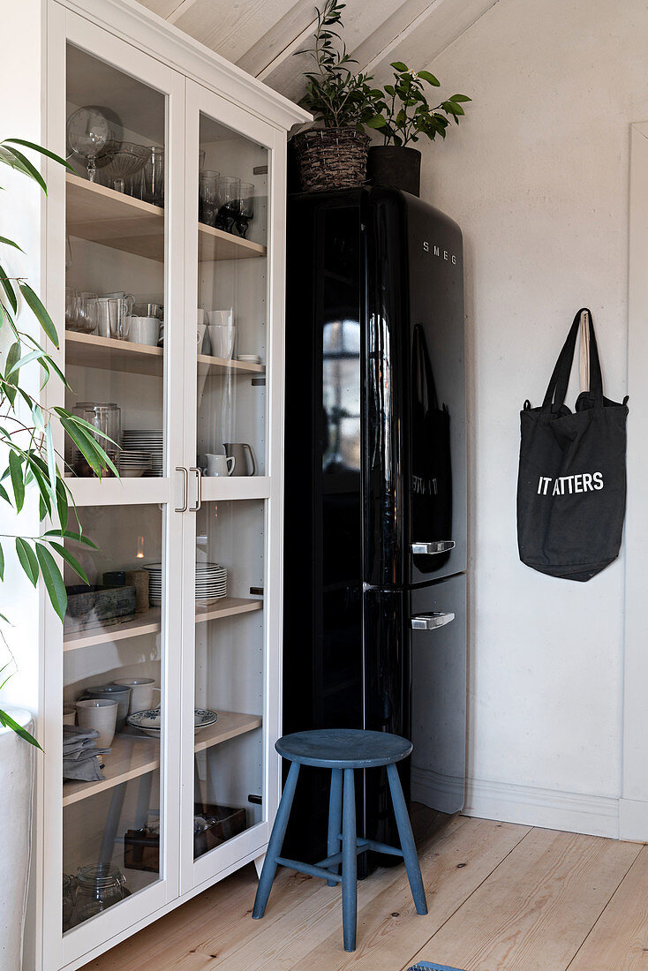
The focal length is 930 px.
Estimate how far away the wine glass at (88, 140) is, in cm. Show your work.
Edge pixels: (107, 121), (88, 178)
True size ≈ 12.6 cm
Size in pixels = √((107 − 88)² + (178 − 121)²) = 60 px
Depth = focal length × true size ÷ size in pixels = 930 × 12.6 ÷ 60 = 195.3 cm
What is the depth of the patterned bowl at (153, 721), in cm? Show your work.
Edge pixels: (127, 720), (217, 720)
True size ≈ 20.6 cm
Size in pixels = 217 − 127 = 90 px
Depth = focal length × true size ÷ size in pixels = 930 × 20.6 ÷ 90 = 212.9 cm
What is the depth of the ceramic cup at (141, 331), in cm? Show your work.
Edge pixels: (128, 331), (159, 331)
True size ≈ 7.0 cm
Size in pixels = 159 − 128 = 31 px
Depth = focal length × true size ÷ size in pixels = 930 × 7.0 ÷ 31 = 210.0 cm
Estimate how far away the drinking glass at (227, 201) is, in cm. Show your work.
Edge pixels: (230, 176), (226, 231)
True size ≈ 14.3 cm
Size in pixels = √((230 − 226)² + (231 − 176)²) = 55 px
Depth = focal length × true size ÷ size in pixels = 930 × 14.3 ÷ 55 = 241.8 cm
